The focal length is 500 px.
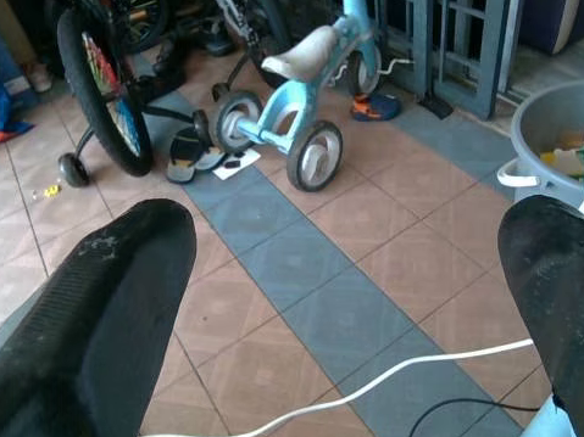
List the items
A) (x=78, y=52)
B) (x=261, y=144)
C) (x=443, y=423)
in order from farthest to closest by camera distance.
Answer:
1. (x=261, y=144)
2. (x=78, y=52)
3. (x=443, y=423)

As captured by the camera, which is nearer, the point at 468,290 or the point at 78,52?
the point at 468,290

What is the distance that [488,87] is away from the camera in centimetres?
121.1

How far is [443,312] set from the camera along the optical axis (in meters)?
0.96

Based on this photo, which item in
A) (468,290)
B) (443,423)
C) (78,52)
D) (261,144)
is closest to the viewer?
(443,423)

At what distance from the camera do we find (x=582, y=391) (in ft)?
0.24

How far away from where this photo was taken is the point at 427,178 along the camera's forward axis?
3.932ft

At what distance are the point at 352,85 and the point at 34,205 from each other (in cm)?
94.2

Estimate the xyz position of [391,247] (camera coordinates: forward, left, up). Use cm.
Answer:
(108.3, -21.8, -6.3)

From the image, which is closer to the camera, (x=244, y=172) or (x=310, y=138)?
(x=310, y=138)

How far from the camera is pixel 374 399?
2.882 ft

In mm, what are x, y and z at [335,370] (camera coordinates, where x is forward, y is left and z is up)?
(926, -82, -279)

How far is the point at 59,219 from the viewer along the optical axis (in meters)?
1.35

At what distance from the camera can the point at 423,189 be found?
3.860ft

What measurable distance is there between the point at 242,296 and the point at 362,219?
1.061 feet

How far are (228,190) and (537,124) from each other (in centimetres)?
74.4

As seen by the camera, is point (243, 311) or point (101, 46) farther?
point (101, 46)

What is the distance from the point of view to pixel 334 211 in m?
1.19

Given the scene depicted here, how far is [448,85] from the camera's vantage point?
132.6 cm

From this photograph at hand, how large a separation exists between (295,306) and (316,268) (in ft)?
0.33

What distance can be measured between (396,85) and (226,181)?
1.916ft

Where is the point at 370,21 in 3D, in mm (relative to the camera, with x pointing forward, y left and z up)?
(1295, -207, 524)

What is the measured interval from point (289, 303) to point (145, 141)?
0.66 m
